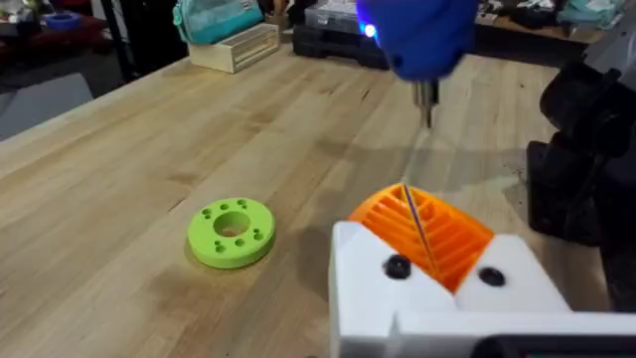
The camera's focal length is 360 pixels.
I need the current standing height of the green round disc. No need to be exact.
approximately 2 centimetres

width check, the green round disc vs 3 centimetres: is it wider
yep

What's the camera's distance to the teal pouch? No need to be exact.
approximately 69 centimetres

